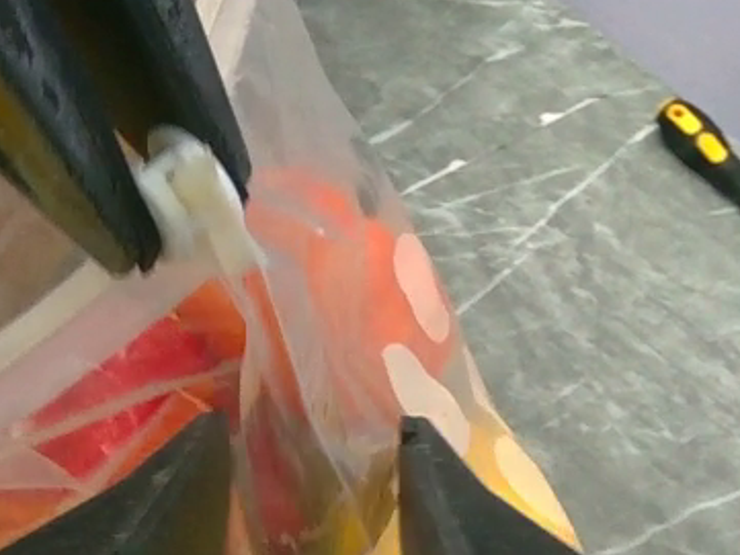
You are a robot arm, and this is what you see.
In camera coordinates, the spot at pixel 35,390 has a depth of 5 inches.
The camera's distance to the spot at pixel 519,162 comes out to 20 inches.
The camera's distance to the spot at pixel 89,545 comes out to 3 inches.
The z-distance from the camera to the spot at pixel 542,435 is 16 inches.
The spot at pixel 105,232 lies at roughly 4 inches from the camera.
